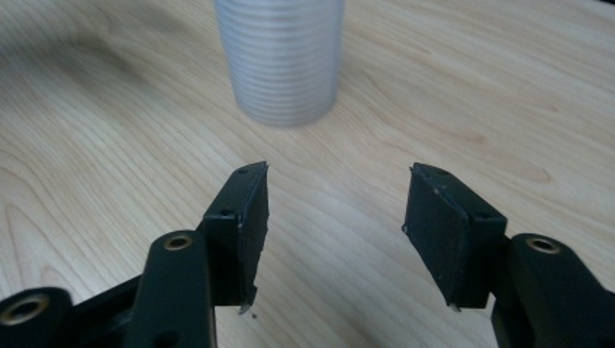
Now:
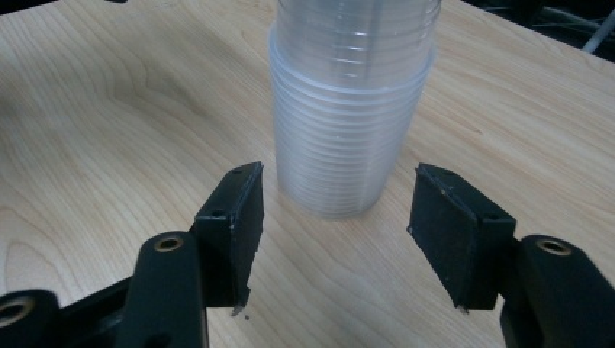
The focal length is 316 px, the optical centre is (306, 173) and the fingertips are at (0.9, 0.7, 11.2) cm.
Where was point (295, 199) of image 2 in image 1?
[250, 116]
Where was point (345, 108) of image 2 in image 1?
out of view
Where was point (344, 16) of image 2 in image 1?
out of view
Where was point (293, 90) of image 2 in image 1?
out of view
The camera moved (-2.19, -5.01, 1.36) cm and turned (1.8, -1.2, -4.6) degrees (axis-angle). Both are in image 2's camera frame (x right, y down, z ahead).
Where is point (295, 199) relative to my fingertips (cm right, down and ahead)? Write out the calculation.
In image 1: (250, 116)
Lens distortion: small
With the camera's turn undone = (250, 116) rotated by (-1.8, 1.2, 4.6) degrees = (261, 122)
Disparity in y = 122 - 199 = -77 px
Pixels from centre = 122 - 173 = -51 px
Depth = (focal length × move down - pixels from centre × move ahead) / disparity = (316 × (-5.01) - (-51) × 1.36) / (-77) = (-1583.16 - (-69.36)) / (-77) = -1513.8 / (-77) = 19.7 cm
Right of the camera = (x - centre x) × depth / focal length = (295 - 306) × 19.7 / 316 = -0.7 cm
Down from the camera = (y - centre y) × depth / focal length = (199 - 173) × 19.7 / 316 = 1.6 cm
From the fingertips = (right, down, depth) - fingertips = (-0.7, 1.6, 19.7) - (0.9, 0.7, 11.2) = (-1.6, 0.9, 8.5) cm
Would closing now pinch that exact spot? no
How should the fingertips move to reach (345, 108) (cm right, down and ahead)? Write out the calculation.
In image 1: out of view, so can't triangulate
Estimated depth ≈ 12.0 cm
Right of the camera = (x - centre x) × depth / focal length = (345 - 306) × 12.0 / 316 = 1.5 cm
Down from the camera = (y - centre y) × depth / focal length = (108 - 173) × 12.0 / 316 = -2.5 cm
From the fingertips = (right, down, depth) - fingertips = (1.5, -2.5, 12.0) - (0.9, 0.7, 11.2) = (0.6, -3.2, 0.8) cm
Would closing now pinch that exact spot? no
